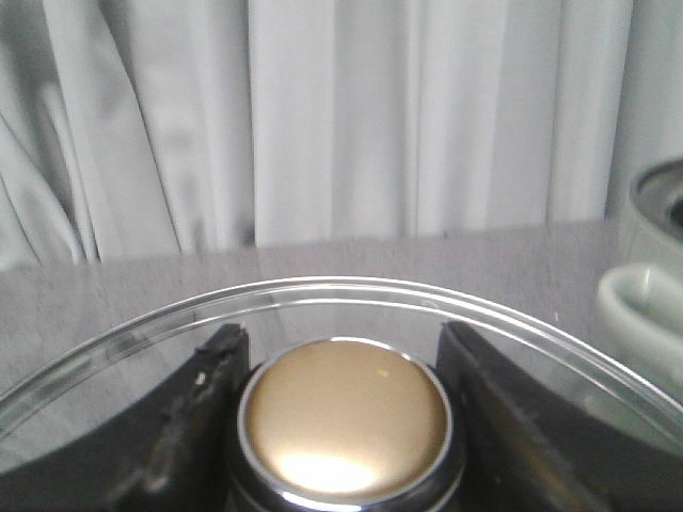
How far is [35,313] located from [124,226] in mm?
120

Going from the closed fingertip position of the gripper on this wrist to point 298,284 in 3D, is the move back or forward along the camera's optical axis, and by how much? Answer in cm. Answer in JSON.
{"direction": "forward", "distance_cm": 11.8}

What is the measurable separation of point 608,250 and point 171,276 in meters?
0.430

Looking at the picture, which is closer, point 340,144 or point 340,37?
point 340,37

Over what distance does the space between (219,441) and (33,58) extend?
1.666 feet

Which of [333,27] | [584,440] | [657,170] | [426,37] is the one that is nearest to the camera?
[584,440]

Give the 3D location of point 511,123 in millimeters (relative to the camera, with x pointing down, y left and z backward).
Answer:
(-115, -174, -543)

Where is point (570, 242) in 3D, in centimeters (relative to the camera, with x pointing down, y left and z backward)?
(0.8, -23.9, -55.4)

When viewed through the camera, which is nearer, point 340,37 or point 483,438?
point 483,438

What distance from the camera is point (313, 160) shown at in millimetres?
528

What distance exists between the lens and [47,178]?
20.12 inches

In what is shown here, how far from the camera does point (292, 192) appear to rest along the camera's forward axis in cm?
54.0

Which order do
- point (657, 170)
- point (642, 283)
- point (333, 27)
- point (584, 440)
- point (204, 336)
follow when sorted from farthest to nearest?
point (333, 27), point (657, 170), point (204, 336), point (642, 283), point (584, 440)

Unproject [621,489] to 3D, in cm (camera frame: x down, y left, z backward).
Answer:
(2.6, -2.8, -5.4)

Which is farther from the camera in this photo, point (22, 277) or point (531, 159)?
point (531, 159)

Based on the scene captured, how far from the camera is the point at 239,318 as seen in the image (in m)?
0.222

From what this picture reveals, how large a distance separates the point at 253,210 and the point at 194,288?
0.120 metres

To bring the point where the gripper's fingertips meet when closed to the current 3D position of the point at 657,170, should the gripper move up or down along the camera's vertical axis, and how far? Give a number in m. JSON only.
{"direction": "up", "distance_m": 0.065}

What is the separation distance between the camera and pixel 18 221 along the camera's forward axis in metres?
0.506

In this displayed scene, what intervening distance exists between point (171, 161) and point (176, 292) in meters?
0.141

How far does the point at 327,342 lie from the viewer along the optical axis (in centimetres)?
10.2

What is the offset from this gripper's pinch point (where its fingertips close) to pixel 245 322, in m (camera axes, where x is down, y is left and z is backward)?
(0.004, 0.040, -0.104)

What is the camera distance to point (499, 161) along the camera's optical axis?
0.556 metres

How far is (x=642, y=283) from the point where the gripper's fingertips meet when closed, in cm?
12.4

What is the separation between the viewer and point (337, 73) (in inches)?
19.59

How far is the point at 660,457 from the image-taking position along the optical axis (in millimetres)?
62

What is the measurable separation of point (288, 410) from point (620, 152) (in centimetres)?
64.3
